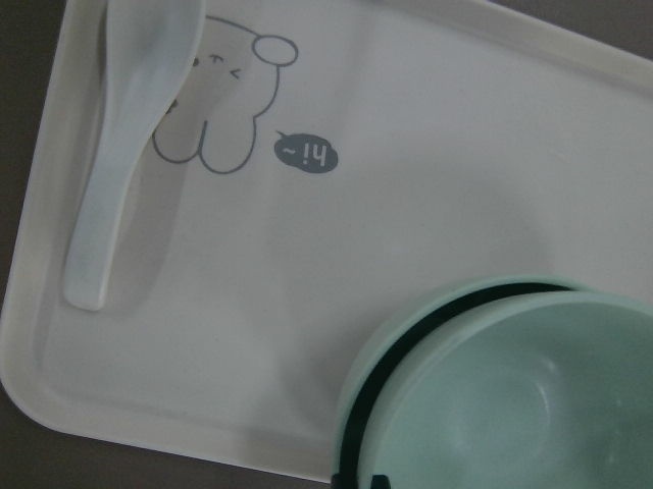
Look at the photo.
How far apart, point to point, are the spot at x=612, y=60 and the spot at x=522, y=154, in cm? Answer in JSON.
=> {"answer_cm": 5.9}
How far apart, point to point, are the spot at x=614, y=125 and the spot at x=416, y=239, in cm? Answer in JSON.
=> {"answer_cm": 10.9}
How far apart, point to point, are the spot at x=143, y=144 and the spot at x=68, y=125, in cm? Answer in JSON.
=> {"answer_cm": 3.3}
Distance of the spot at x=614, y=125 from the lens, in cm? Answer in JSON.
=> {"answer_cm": 22.3}
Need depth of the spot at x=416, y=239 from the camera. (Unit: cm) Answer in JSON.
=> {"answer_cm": 21.9}
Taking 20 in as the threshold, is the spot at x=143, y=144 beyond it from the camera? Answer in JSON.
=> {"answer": false}
